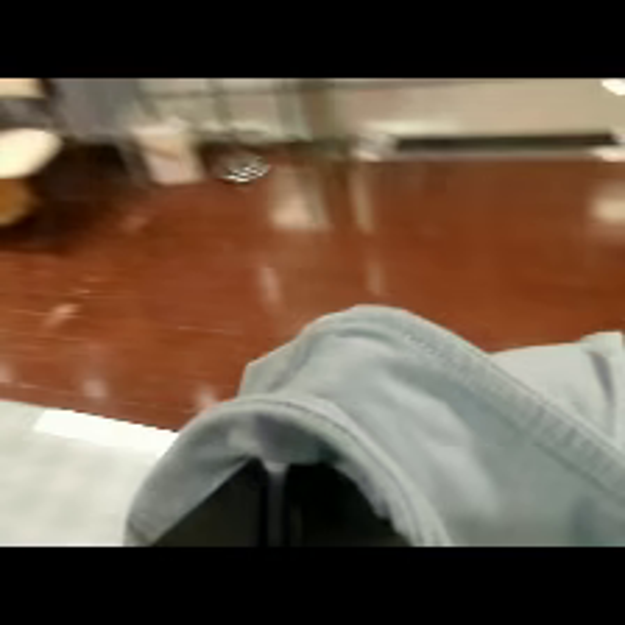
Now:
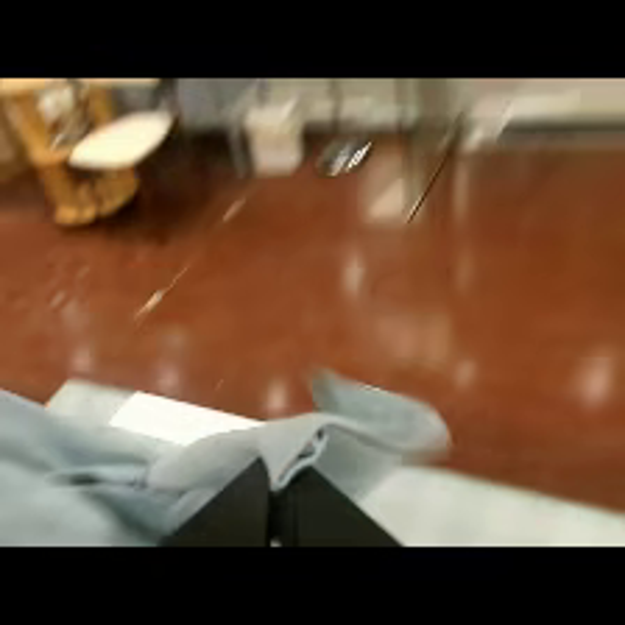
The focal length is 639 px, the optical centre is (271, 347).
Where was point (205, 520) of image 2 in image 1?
on the gripper
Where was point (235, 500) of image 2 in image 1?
on the gripper
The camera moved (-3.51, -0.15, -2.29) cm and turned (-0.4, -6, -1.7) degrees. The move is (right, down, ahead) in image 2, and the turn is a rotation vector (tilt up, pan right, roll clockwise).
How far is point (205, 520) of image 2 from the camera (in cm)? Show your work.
In image 1: it moves with the camera, so can't triangulate
Estimated depth ≈ 14.2 cm
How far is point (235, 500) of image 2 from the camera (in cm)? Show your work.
In image 1: it moves with the camera, so can't triangulate
Estimated depth ≈ 15.4 cm
